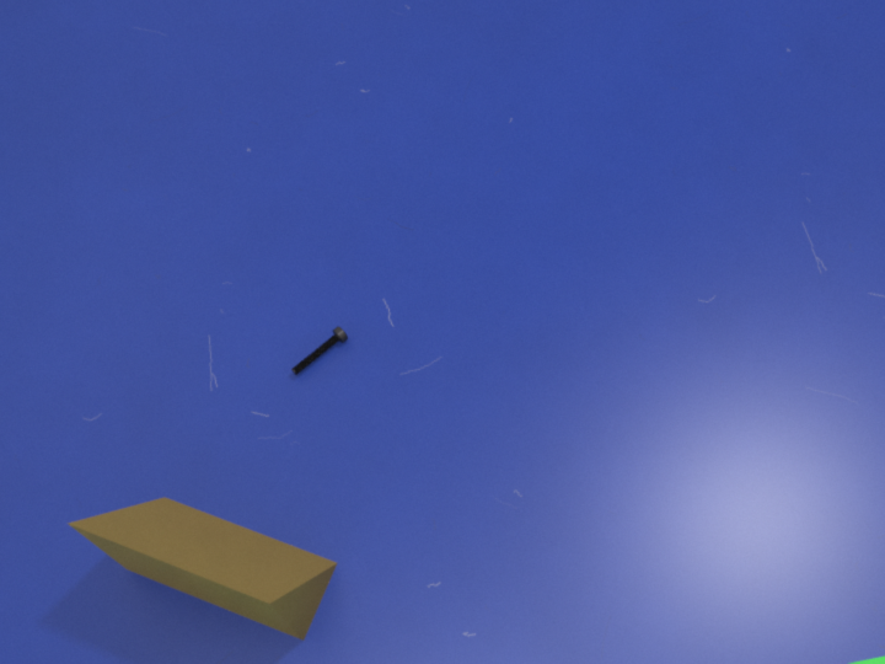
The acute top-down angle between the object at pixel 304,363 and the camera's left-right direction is 42°.
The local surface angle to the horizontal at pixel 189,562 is 63°.
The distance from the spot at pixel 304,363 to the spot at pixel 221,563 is 84 millimetres.
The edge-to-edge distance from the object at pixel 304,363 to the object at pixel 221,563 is 53 millimetres.
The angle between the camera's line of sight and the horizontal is 62°.
